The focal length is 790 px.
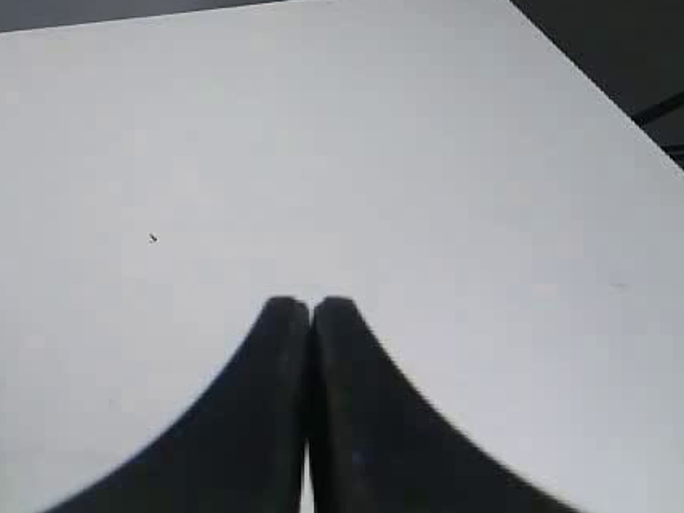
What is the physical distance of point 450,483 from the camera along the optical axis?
0.069 m

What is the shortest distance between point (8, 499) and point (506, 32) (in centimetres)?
42.8

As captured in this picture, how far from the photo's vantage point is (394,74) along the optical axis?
1.693 ft

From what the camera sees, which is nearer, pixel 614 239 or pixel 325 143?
pixel 614 239

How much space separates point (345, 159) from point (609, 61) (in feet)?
5.215

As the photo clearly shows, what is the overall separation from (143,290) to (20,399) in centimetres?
7.3

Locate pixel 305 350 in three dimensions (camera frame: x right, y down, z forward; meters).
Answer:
(-0.005, 0.011, 0.098)

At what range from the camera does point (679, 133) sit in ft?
5.311

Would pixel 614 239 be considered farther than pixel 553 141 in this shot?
No

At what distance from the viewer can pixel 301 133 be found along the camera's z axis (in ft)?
1.532

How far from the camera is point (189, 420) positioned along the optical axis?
8.1cm

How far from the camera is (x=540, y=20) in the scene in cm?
202.4

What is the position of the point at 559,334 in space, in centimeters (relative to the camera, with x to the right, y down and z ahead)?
(9.3, 3.3, 35.1)

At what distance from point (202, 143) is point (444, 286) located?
17.8cm

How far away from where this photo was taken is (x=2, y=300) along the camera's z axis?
0.371 meters

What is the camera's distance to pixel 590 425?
0.318 metres

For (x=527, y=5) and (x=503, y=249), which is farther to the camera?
(x=527, y=5)

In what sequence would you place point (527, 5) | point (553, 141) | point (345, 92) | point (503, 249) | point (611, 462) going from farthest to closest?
point (527, 5), point (345, 92), point (553, 141), point (503, 249), point (611, 462)

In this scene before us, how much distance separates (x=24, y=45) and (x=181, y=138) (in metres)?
0.185

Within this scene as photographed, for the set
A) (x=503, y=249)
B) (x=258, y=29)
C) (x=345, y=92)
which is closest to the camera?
(x=503, y=249)

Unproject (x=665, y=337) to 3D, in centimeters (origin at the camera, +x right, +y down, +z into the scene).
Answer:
(13.6, 3.3, 35.0)

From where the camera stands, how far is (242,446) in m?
0.075

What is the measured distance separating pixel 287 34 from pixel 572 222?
26.4 centimetres
